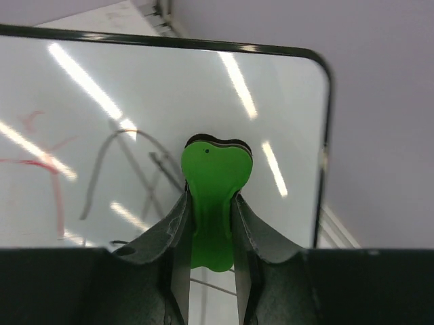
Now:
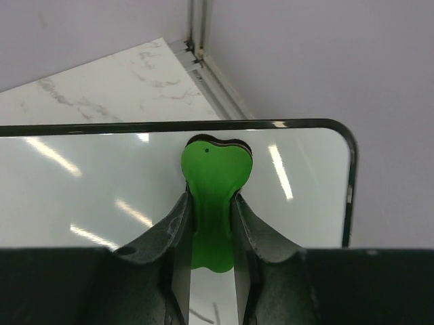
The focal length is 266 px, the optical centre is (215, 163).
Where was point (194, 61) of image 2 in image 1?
[162, 25]
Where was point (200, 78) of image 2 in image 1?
hidden
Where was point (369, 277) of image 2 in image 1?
on the gripper
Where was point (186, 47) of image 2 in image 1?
[154, 11]
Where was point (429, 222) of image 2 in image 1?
[380, 142]
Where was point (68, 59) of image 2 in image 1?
[31, 13]
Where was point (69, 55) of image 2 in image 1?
[32, 9]
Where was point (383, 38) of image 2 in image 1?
out of view
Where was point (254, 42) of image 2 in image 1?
out of view
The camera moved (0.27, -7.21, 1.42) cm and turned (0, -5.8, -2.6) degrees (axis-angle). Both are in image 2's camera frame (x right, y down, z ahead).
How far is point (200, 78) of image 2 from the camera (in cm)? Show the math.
Same point in image 1: hidden, so can't triangulate
Depth by eye ≈ 45.3 cm
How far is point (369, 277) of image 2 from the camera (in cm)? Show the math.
Same point in image 1: it moves with the camera, so can't triangulate
Depth by eye ≈ 3.2 cm
